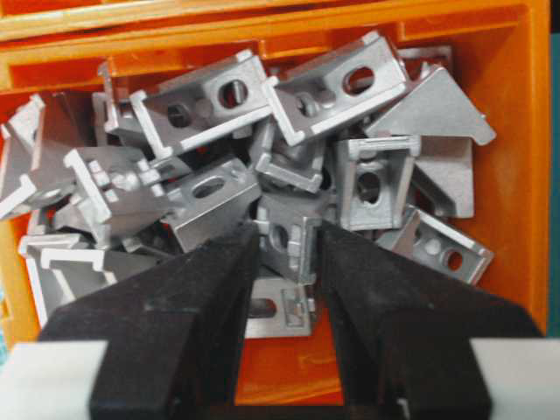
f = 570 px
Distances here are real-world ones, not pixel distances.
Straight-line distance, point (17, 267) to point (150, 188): 58 mm.
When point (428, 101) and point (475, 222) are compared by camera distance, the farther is point (475, 222).
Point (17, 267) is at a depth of 175 mm.
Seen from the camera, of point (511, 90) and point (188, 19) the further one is point (511, 90).
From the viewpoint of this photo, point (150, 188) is 149 mm away.
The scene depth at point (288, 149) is 166 mm.
